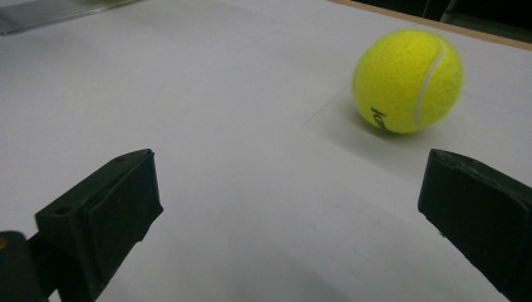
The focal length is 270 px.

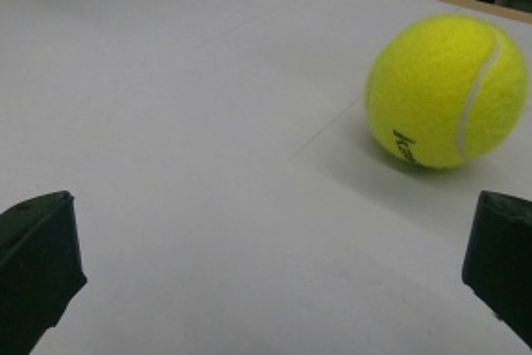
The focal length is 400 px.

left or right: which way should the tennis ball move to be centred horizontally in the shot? left
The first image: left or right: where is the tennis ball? right
